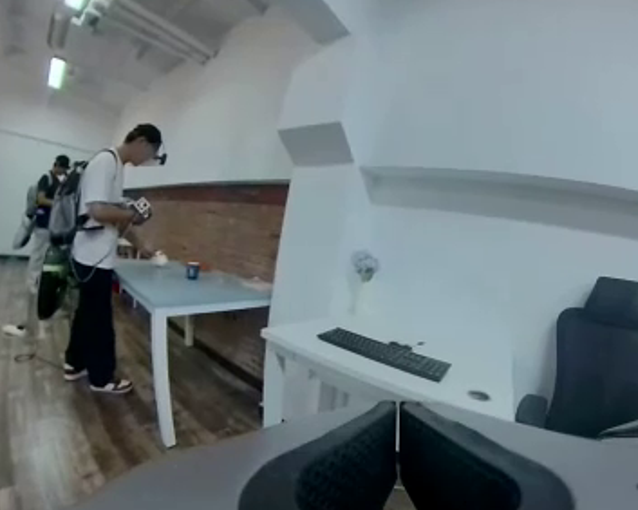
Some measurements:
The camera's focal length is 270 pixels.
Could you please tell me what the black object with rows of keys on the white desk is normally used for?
Typing on a computer.
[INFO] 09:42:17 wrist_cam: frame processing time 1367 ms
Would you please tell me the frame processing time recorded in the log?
The recorded frame processing time is 1367 ms.
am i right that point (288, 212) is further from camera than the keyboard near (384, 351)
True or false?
True
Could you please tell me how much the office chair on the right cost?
I can't tell its price from the photo.
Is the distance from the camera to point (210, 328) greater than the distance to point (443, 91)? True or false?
True
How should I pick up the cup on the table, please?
Grip its sides gently and keep it upright.
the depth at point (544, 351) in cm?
82.9 cm
